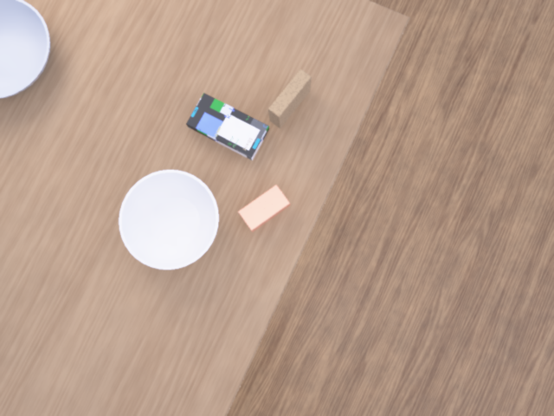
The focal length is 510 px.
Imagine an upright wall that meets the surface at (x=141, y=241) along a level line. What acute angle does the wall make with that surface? 40 degrees
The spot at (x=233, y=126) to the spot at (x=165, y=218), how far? 5.6 inches
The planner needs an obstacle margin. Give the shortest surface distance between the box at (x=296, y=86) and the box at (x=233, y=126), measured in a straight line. 0.3 inches
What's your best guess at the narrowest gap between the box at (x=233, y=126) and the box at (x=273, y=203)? 1.8 inches
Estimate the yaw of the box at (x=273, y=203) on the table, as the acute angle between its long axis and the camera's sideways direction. 35 degrees
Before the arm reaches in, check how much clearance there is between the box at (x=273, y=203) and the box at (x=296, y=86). 3.0 inches
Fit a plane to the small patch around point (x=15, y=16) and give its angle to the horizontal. 40 degrees
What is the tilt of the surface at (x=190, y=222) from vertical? 90 degrees
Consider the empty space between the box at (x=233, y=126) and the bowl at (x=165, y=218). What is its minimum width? 2.3 inches
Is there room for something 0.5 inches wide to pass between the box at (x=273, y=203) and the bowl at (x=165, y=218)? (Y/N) Y
